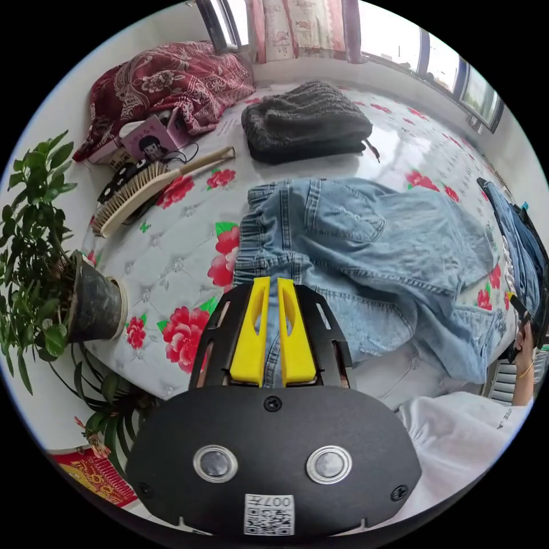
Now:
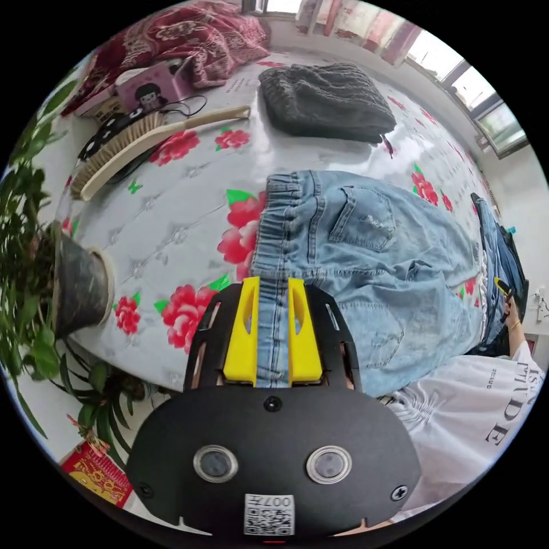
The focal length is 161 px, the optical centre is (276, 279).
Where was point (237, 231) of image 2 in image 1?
[223, 258]
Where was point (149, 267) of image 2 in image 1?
[154, 292]
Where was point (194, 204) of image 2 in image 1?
[190, 238]
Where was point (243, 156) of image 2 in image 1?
[229, 192]
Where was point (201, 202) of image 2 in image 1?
[195, 235]
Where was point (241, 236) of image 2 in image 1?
[227, 261]
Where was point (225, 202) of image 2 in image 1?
[214, 234]
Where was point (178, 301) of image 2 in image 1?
[176, 321]
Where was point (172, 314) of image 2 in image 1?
[171, 332]
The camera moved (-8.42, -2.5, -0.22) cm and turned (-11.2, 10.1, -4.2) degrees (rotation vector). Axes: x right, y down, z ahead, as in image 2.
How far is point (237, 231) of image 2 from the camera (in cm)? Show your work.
In image 1: (223, 258)
Lens distortion: small
Corrected for the turn = (223, 258) rotated by (11.2, -10.1, 4.2) degrees = (189, 216)
Shift in x = 189 - 237 = -48 px
Pixels from centre = 189 - 276 = -87 px
Depth = (focal length · move right - pixels from centre · move ahead) / shift = (161 · (-8.42) - (-87) · (-0.22)) / (-48) = (-1355.62 - 19.14) / (-48) = -1374.76 / (-48) = 28.6 cm
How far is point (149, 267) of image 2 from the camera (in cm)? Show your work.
In image 1: (154, 292)
Lens distortion: too large to triangulate
Estimated depth ≈ 26.3 cm
